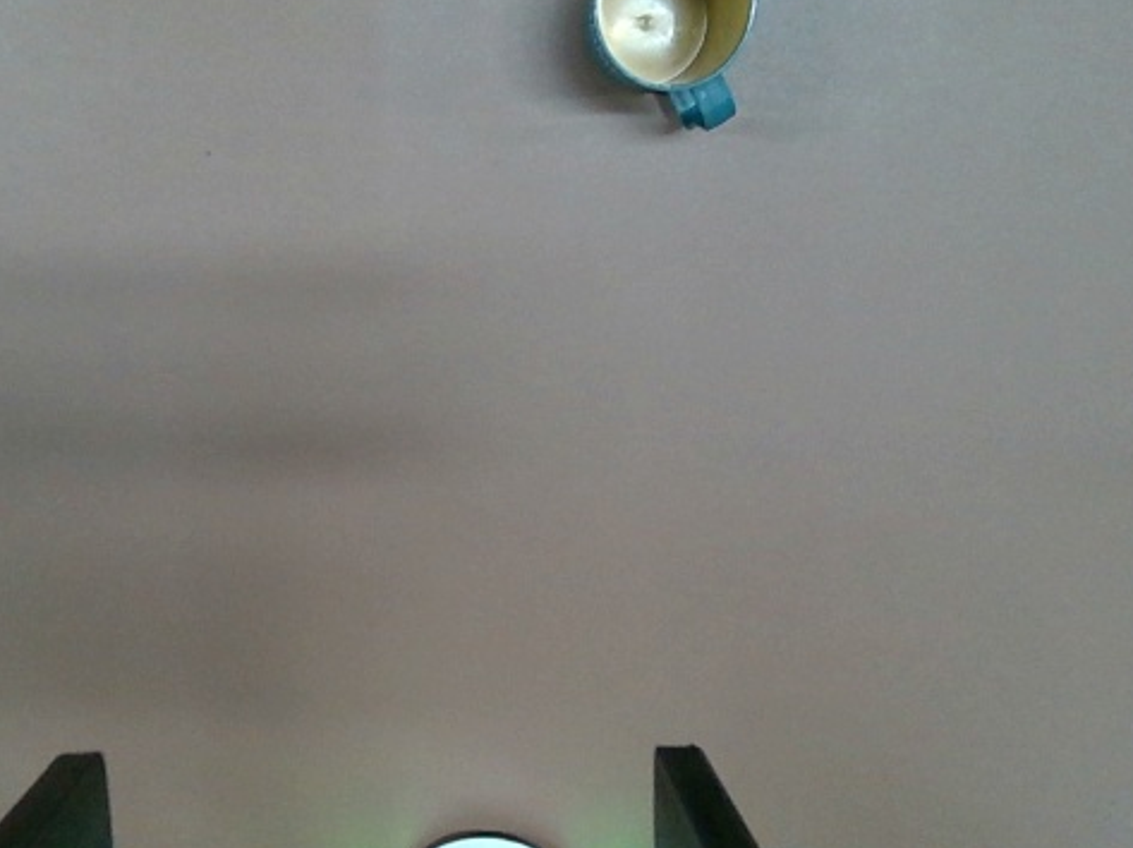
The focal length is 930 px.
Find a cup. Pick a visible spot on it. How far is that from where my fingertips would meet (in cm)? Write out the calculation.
Where the fingertips would meet: at (385, 762), depth ≈ 16.4 cm
Cup: at (671, 8), depth ≈ 54.9 cm
Ahead = object depth - fingertip depth = 54.9 - 16.4 = 38.5 cm
Right of the fingertips ≈ 14.5 cm
Down from the fingertips ≈ -30.8 cm
Total distance = √(ahead² + right² + down²) = √(38.5² + 14.5² + (-30.8)²) = 51.4 cm
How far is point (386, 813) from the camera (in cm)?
74.3
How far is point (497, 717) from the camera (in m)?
0.709
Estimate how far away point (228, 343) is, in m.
0.630
